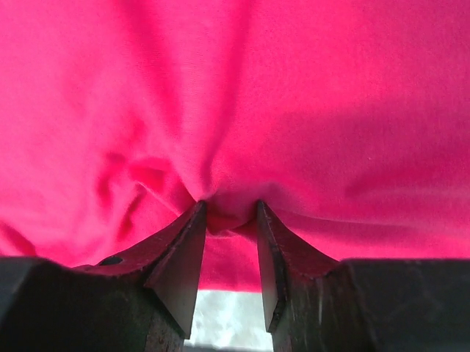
The forward distance from the fingertips along the gripper's axis to the magenta cloth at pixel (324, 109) is 1.5 centimetres.
To line the gripper up with the magenta cloth, it needs to move 3.9 centimetres right.
